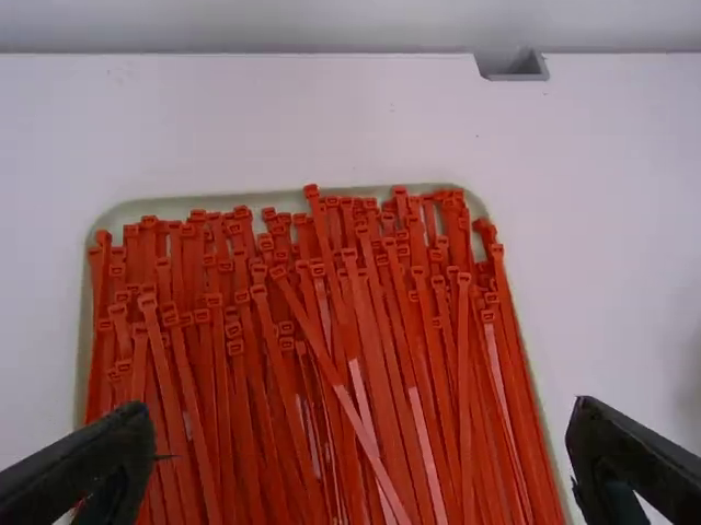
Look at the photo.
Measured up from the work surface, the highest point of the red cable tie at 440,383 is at 0.7 inches.
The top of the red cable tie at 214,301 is 0.7 inches above the work surface.
